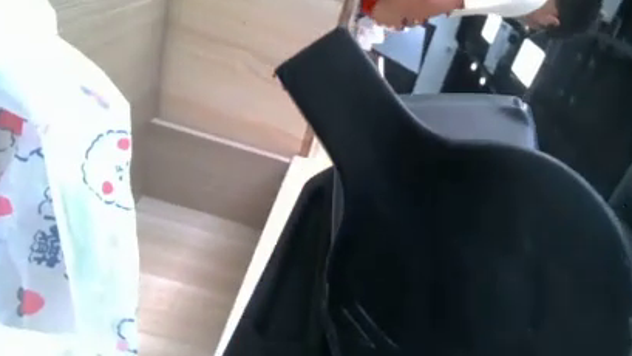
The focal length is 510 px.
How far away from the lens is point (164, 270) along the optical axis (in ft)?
2.48

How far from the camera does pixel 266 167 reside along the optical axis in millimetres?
856

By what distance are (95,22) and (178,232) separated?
1.172ft

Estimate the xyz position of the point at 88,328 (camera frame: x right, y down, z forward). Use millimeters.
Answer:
(-214, 144, 498)

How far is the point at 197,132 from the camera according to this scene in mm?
851

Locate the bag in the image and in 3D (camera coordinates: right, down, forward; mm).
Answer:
(6, 200), at (-276, 21, 487)

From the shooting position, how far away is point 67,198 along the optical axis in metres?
0.47

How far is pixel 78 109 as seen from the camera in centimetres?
42.7

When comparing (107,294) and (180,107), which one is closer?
(107,294)

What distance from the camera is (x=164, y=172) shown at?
2.865 feet

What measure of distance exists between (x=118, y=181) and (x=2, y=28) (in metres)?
0.17

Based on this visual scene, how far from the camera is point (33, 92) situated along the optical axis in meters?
0.41

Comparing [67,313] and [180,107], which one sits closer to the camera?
[67,313]

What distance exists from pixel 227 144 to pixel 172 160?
0.10 metres

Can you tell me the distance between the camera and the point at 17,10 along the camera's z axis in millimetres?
326

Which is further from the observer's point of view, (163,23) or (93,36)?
(163,23)

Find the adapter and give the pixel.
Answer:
(468, 307)

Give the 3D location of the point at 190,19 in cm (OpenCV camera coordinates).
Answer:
(-18.4, -23.6, 80.0)

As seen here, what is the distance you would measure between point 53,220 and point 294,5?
18.32 inches
